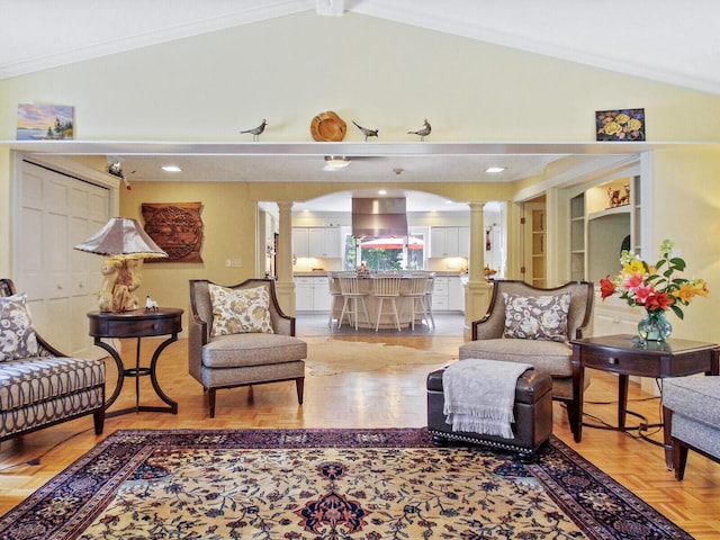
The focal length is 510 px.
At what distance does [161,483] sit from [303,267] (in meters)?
9.42

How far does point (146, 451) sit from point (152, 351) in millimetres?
3724

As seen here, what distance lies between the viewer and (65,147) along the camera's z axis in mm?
3871

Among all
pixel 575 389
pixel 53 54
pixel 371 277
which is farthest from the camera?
pixel 371 277

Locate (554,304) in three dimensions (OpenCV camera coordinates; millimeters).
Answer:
(1398, 247, 3641)

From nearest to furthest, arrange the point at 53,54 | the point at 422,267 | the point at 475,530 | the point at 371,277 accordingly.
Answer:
1. the point at 475,530
2. the point at 53,54
3. the point at 371,277
4. the point at 422,267

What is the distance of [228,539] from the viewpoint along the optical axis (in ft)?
6.11

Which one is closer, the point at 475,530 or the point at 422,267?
the point at 475,530

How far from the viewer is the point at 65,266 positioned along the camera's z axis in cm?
490

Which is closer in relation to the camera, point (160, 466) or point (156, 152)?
point (160, 466)

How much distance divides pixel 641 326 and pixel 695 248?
159cm

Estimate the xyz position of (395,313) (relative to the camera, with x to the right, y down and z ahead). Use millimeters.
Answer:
(561, 686, 8008)

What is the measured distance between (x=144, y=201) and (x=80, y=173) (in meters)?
2.33

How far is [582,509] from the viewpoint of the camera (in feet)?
6.86

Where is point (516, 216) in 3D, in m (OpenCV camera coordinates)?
(2.28, -0.78, 7.34)

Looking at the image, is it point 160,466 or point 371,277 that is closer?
point 160,466

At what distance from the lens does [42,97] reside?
376 cm

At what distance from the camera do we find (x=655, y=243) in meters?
4.03

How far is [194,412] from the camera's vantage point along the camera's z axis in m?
3.56

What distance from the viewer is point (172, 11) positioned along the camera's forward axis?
3500 mm

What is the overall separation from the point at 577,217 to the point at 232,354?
424 centimetres

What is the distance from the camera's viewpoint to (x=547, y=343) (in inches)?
134

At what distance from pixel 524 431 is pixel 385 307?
5.67 meters
